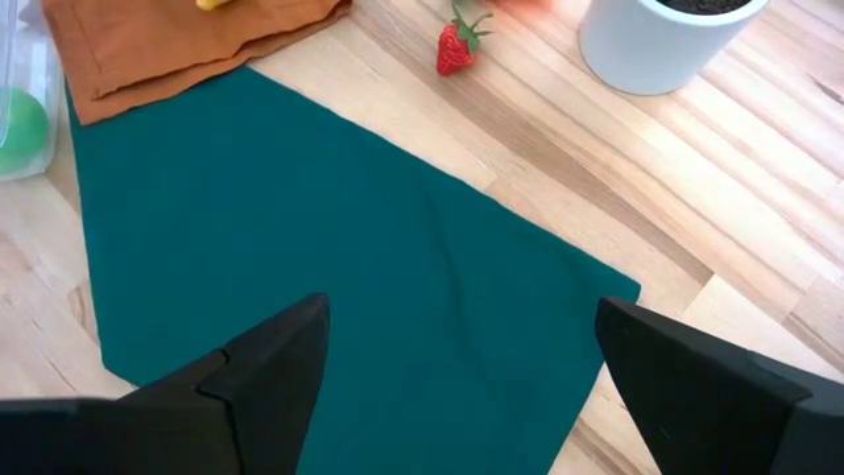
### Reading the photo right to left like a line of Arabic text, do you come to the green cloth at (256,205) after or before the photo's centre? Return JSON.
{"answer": "after"}

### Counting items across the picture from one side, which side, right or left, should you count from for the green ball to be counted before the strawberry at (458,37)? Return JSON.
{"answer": "left"}

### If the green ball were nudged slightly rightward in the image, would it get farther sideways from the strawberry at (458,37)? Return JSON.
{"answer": "no"}

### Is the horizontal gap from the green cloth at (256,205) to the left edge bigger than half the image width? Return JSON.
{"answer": "no"}

